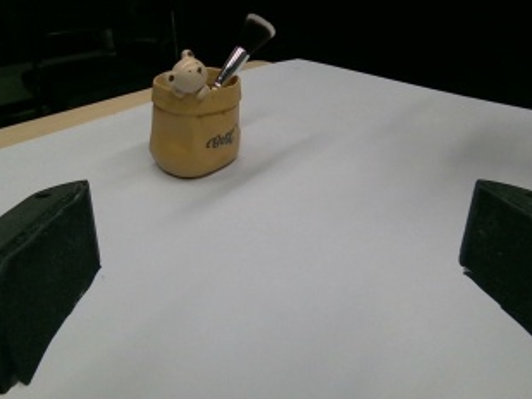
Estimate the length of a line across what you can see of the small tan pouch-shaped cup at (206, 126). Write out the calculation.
Real size ~ 7.4 cm
Opposite edges: (152, 125), (238, 127)
Size in the image = sqrt((238 - 152)**2 + (127 - 125)**2) = 86 px
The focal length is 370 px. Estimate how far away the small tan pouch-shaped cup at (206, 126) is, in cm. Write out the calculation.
Depth = focal length * real size / size in the image = 370 * 7.4 / 86 = 31.8 cm
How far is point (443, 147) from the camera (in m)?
0.41
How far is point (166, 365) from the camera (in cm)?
18.2
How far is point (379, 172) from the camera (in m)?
0.35
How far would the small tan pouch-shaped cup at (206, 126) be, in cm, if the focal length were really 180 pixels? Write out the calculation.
Depth = focal length * real size / size in the image = 180 * 7.4 / 86 = 15.5 cm
